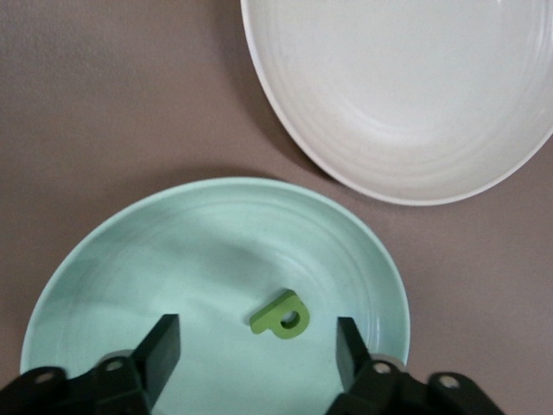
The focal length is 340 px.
the green plate at (206, 251) L/R	Left.
up/down move to align with the green plate at (206, 251) (tool frame)	Up 39 mm.
